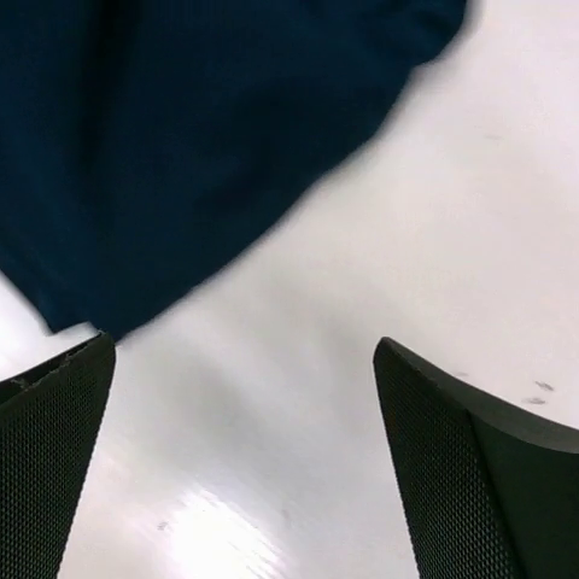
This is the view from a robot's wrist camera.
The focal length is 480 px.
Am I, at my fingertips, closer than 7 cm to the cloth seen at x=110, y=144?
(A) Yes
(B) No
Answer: (B) No
